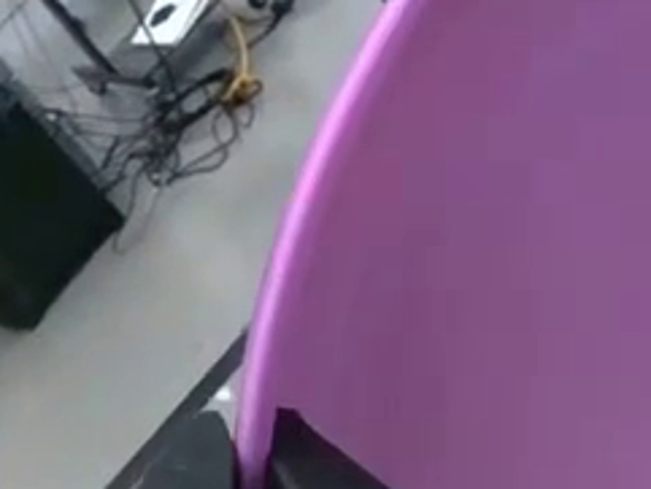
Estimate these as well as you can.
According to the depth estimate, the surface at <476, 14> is 0.1 meters from the camera.
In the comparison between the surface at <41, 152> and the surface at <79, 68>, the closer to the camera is the surface at <41, 152>.
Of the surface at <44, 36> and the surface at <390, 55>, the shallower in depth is the surface at <390, 55>.
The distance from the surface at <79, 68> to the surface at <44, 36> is 0.3 meters.
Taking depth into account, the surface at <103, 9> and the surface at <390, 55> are 3.8 meters apart.
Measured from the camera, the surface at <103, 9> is 3.6 meters away.
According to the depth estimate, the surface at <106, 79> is 3.3 meters from the camera.
